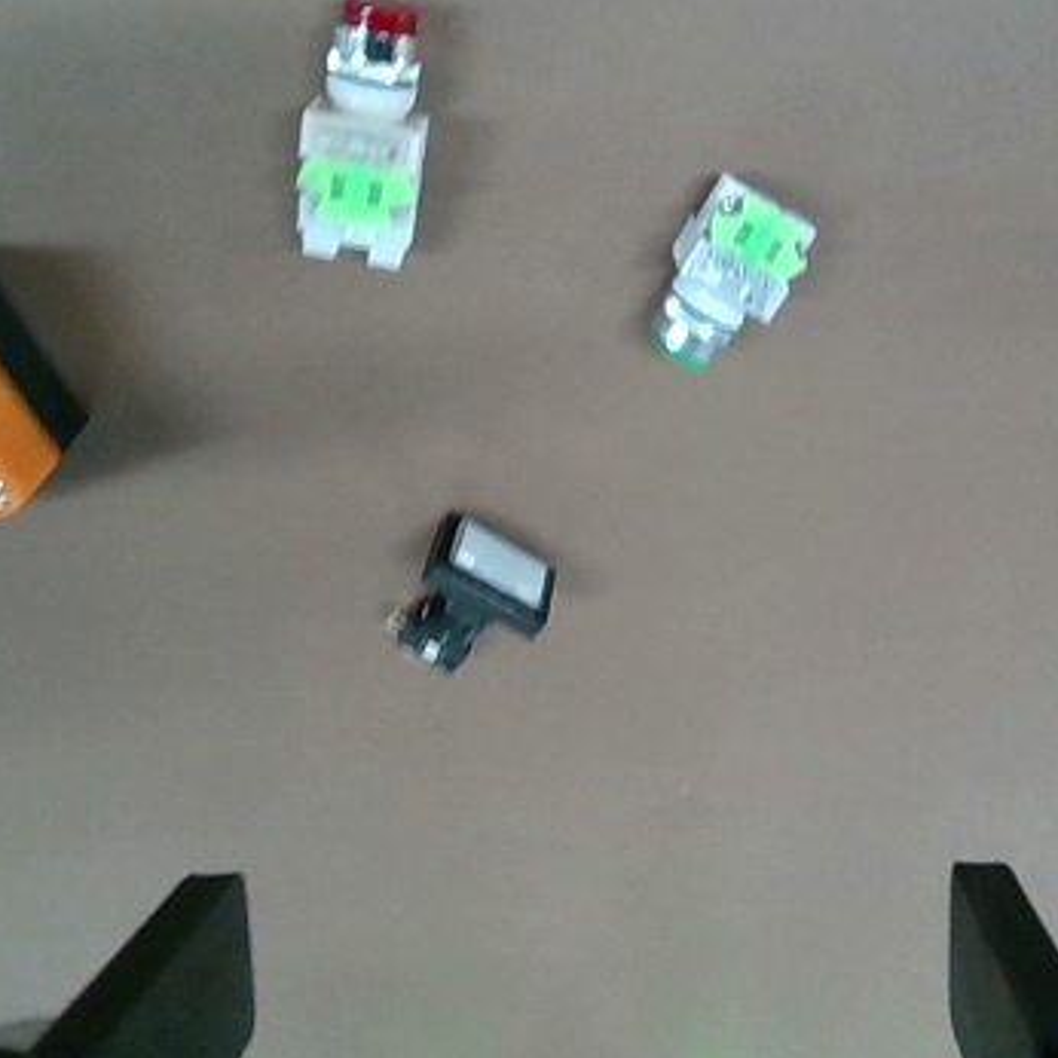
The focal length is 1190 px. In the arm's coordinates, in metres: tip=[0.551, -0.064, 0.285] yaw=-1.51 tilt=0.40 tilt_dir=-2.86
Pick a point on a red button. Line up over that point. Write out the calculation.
Red button: pixel (365, 142)
Going straight down, the gripper lands at: (573, 249)
Error right in the picture ≈ -0.063 m
Error up in the picture ≈ 0.047 m
Picture right, in the arm's axes = (cos(yaw), sin(yaw)) = (cos(-1.51), sin(-1.51)) = (0.061, -0.998)
Picture up, in the arm's axes = (-sin(yaw), cos(yaw)) = (0.998, 0.061)
Move = error right × picture right + error up × picture up = -0.063 × (0.061, -0.998) + 0.047 × (0.998, 0.061) = (0.043, 0.066) m
Goal = tip + move = (0.551, -0.064) + (0.043, 0.066) = (0.594, 0.002) m
Distance to move = √(0.043² + 0.066²) = 0.079 m
Lined up before moving (within 0.02 m)? 0.079 ≥ 0.02, so no
